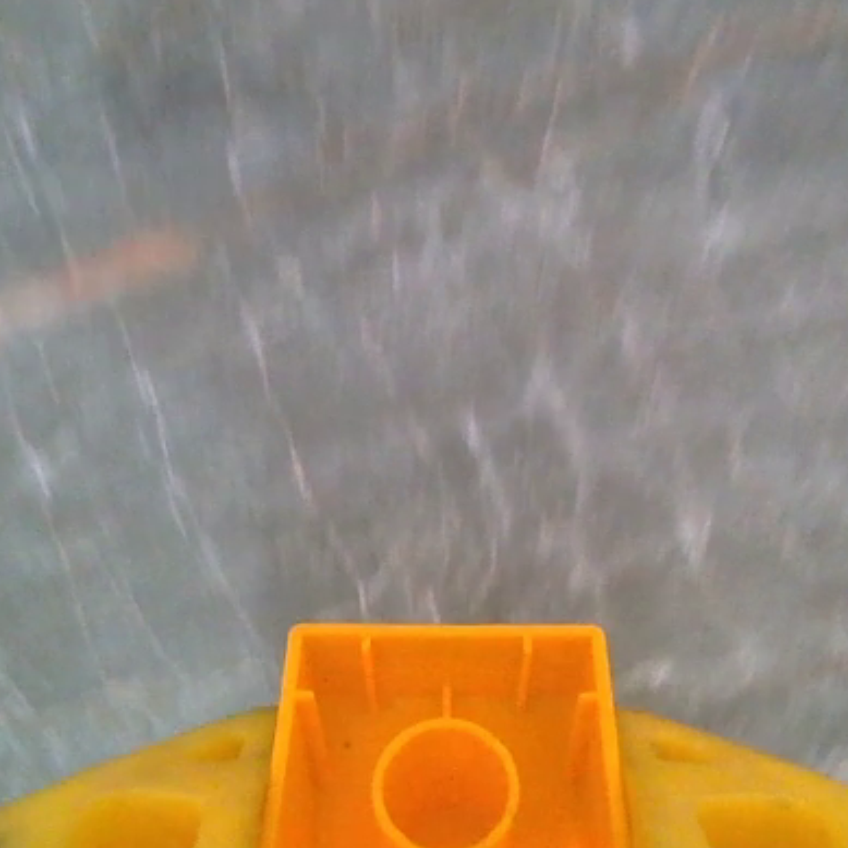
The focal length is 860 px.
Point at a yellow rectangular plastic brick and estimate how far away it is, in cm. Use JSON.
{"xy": [447, 822], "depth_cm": 8.5}
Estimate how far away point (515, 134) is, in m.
0.130
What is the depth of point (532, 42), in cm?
13.0
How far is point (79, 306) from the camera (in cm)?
13.3
